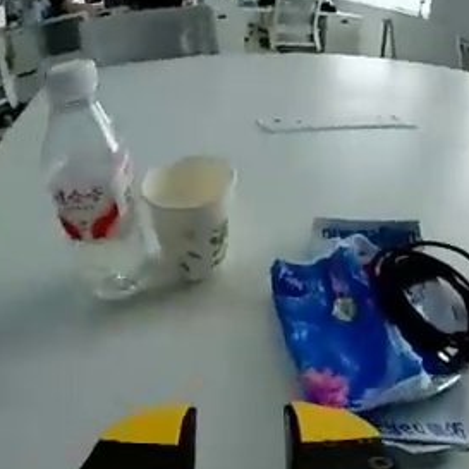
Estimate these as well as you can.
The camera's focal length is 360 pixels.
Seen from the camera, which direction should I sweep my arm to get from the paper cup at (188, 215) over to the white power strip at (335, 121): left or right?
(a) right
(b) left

a

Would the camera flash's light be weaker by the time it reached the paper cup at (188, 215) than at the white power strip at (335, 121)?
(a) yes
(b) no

b

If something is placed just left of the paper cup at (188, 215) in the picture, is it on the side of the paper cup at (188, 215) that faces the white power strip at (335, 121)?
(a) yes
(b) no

b

